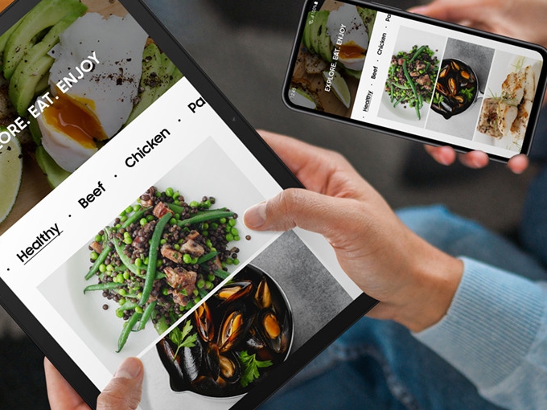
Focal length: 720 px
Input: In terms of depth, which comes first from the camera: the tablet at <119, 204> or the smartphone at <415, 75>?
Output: tablet
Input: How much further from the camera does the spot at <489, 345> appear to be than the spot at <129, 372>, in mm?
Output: 59
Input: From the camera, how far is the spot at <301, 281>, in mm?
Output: 397
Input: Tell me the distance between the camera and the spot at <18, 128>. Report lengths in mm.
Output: 382
